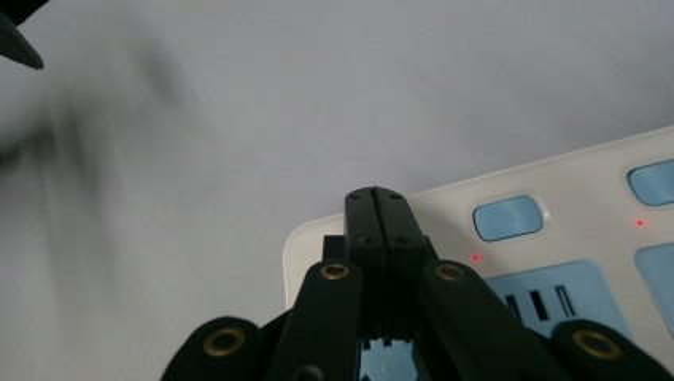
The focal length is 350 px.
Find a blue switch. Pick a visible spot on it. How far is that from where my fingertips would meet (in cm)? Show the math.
Where the fingertips would meet: pixel (363, 217), depth ≈ 11.2 cm
Blue switch: pixel (507, 216), depth ≈ 10.0 cm
Ahead = object depth - fingertip depth = 10.0 - 11.2 = -1.2 cm
Right of the fingertips ≈ 4.1 cm
Down from the fingertips ≈ -0.1 cm
Straight-line distance = √(ahead² + right² + down²) = √((-1.2)² + 4.1² + (-0.1)²) = 4.3 cm
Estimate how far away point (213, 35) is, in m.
0.227
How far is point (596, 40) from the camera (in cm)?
13.8
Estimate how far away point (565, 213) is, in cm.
9.5
